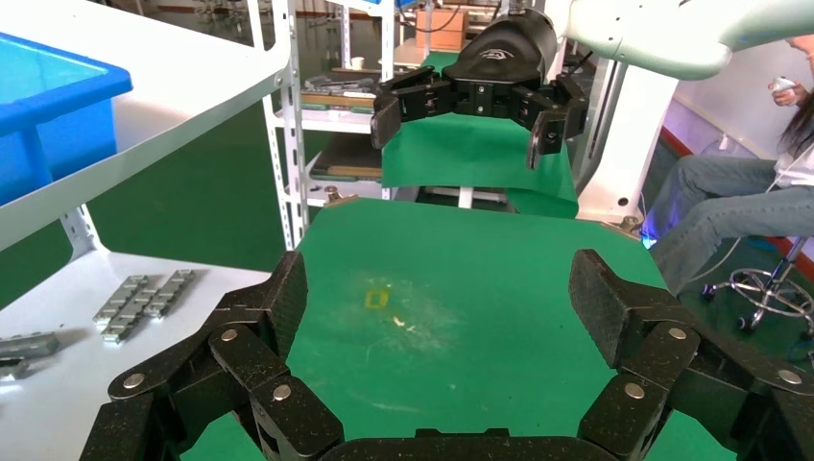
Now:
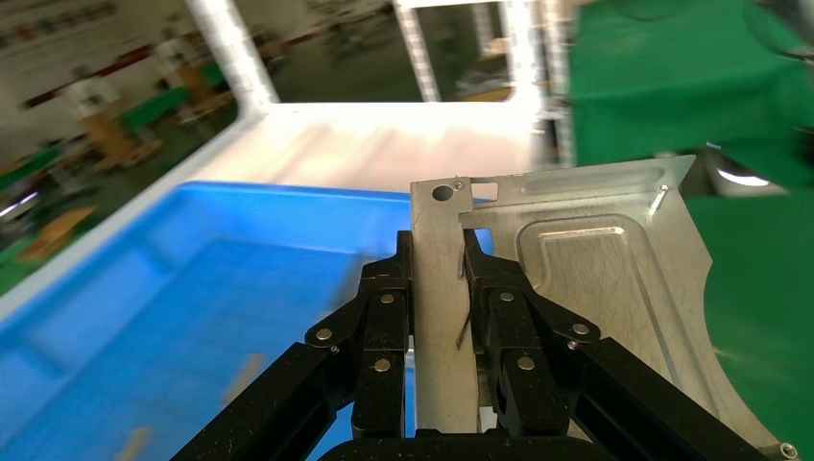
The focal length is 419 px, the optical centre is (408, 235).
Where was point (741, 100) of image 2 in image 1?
[481, 146]
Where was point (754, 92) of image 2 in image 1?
[489, 142]
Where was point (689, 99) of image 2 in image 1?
[445, 136]
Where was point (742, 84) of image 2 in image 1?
[482, 134]
